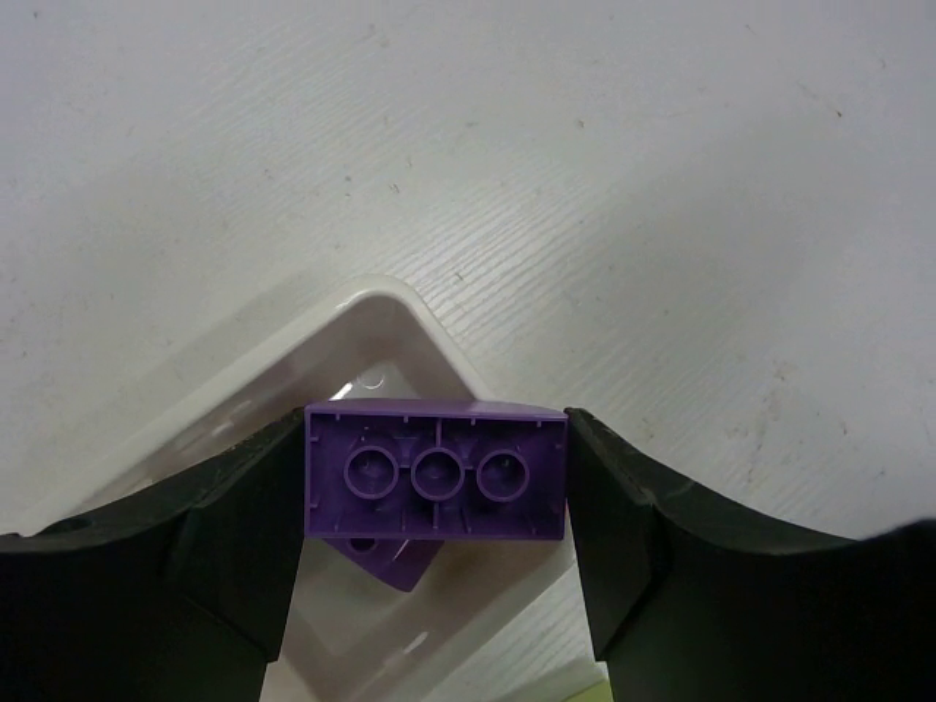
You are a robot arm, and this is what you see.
Question: from the fingertips, is the purple brick at pixel (398, 468) under 5 centimetres away
Return a boolean.
Answer: True

